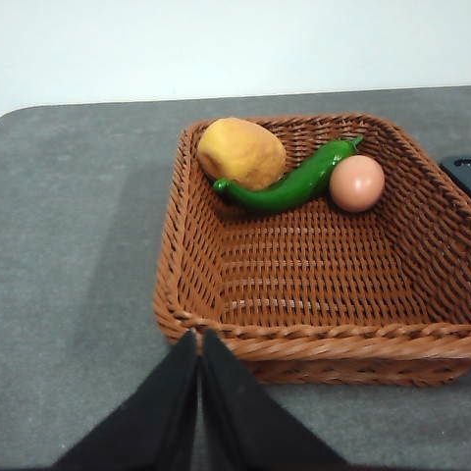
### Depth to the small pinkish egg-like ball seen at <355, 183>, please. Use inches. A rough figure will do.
14 in

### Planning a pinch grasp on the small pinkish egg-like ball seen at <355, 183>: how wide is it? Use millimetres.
47 mm

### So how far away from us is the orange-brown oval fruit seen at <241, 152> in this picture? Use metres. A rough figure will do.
0.35 m

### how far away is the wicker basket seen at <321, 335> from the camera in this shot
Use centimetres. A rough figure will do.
20 cm

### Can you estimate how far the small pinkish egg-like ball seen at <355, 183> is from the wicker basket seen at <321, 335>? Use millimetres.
196 mm

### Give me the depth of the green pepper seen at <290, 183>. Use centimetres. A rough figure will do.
38 cm

